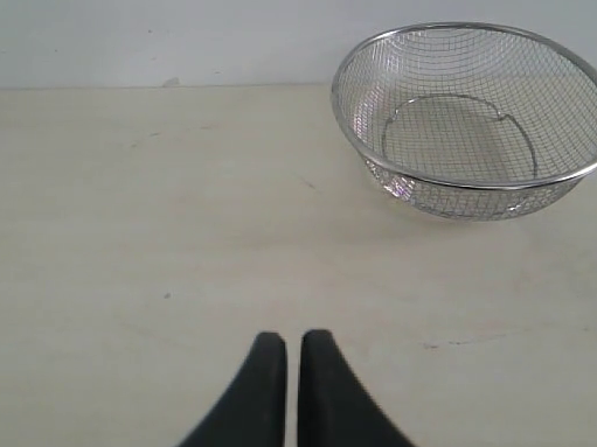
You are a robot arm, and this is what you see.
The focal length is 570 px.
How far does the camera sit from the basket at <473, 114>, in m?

0.568

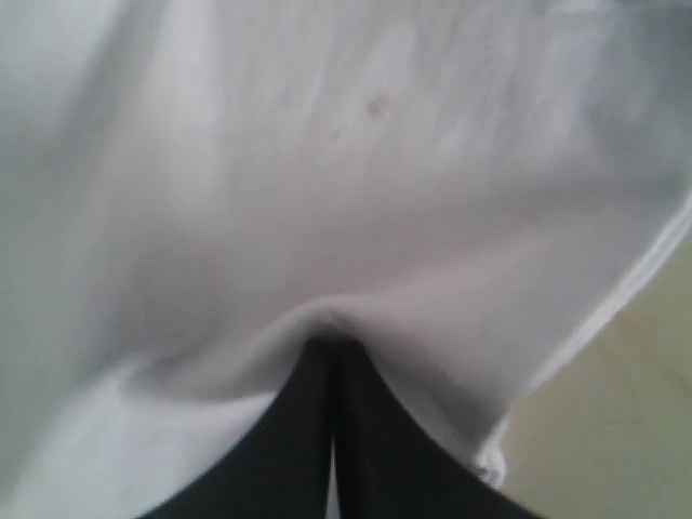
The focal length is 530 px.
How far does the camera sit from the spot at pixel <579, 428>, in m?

0.109

